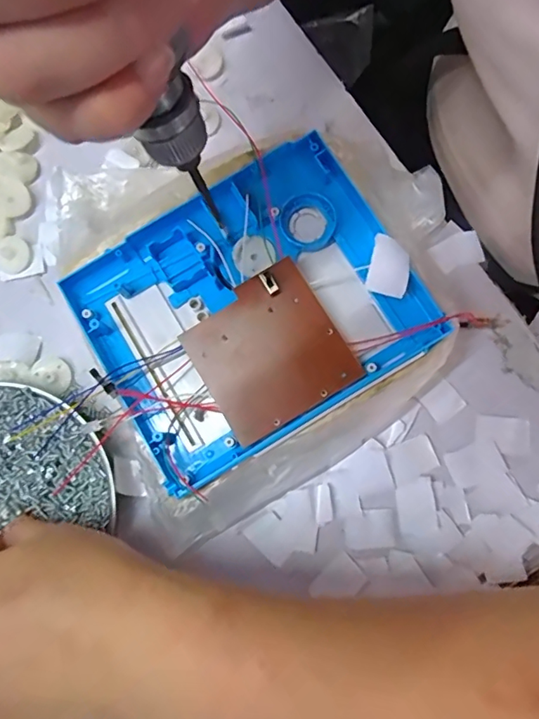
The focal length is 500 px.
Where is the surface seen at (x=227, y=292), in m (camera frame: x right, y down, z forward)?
(-0.023, -0.036, 0.273)

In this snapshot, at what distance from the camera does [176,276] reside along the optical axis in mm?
278

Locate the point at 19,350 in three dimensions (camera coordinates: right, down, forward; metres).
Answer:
(-0.151, -0.006, 0.303)

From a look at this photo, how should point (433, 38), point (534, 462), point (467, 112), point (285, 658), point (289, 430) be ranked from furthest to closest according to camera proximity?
1. point (433, 38)
2. point (467, 112)
3. point (534, 462)
4. point (289, 430)
5. point (285, 658)

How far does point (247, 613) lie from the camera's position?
0.555 feet

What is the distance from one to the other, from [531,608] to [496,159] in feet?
0.852

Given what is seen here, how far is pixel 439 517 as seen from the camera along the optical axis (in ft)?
0.896

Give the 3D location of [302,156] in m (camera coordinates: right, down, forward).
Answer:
(0.018, -0.111, 0.275)

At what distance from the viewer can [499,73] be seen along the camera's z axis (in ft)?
0.760

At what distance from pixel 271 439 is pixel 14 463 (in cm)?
14.1

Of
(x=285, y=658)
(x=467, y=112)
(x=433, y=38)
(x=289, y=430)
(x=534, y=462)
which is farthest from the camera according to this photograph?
(x=433, y=38)

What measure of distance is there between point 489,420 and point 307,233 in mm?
148

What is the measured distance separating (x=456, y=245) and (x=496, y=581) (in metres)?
0.191

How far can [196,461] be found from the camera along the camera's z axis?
25.7 centimetres

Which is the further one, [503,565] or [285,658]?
[503,565]

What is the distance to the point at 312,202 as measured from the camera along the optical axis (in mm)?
279

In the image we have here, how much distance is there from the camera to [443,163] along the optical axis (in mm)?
356

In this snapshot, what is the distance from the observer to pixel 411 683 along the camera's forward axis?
156mm

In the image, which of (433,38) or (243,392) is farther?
(433,38)

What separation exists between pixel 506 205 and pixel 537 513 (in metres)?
0.189

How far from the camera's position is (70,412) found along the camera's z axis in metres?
0.277

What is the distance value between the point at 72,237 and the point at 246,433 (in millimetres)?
159

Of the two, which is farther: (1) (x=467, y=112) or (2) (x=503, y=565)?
(1) (x=467, y=112)
